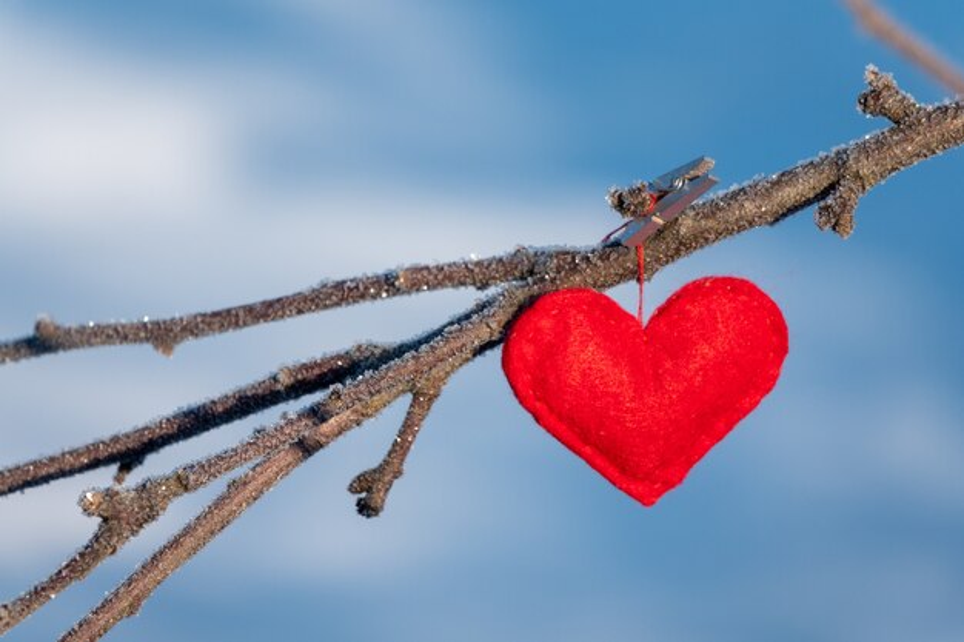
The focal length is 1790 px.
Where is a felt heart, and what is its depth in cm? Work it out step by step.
Pixel: (647, 376)
Edge pixels: (518, 394), (786, 354)
Size in pixels = sqrt((786 - 518)**2 + (394 - 354)**2) = 271 px
Actual size ~ 6.2 cm
Distance = focal length * actual size / size in pixels = 1790 * 6.2 / 271 = 41.0 cm
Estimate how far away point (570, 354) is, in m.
0.397
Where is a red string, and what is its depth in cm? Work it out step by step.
Pixel: (639, 279)
Edge pixels: (639, 244), (639, 324)
Size in pixels = 324 - 244 = 80 px
Actual size ~ 1.8 cm
Distance = focal length * actual size / size in pixels = 1790 * 1.8 / 80 = 40.3 cm
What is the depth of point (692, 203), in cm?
40.1
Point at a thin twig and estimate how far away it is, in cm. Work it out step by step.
Pixel: (396, 454)
Edge pixels: (359, 513), (436, 382)
Size in pixels = sqrt((436 - 359)**2 + (513 - 382)**2) = 152 px
Actual size ~ 3.7 cm
Distance = focal length * actual size / size in pixels = 1790 * 3.7 / 152 = 43.6 cm
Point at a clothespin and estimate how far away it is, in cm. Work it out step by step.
Pixel: (659, 200)
Edge pixels: (602, 240), (713, 163)
Size in pixels = sqrt((713 - 602)**2 + (240 - 163)**2) = 135 px
Actual size ~ 2.9 cm
Distance = focal length * actual size / size in pixels = 1790 * 2.9 / 135 = 38.5 cm
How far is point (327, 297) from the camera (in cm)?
39.6
